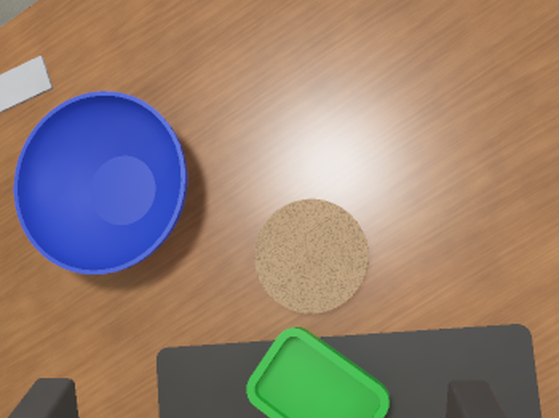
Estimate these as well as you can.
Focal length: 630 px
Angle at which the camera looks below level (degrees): 76 degrees
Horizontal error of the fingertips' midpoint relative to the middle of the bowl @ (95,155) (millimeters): 216 mm
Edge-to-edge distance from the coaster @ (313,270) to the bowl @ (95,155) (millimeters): 60 mm
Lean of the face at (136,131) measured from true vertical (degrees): 52 degrees
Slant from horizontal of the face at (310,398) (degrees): 0 degrees
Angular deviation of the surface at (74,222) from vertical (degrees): 54 degrees
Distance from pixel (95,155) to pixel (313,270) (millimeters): 200 mm
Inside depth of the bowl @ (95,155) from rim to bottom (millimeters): 42 mm
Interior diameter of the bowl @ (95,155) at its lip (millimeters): 130 mm
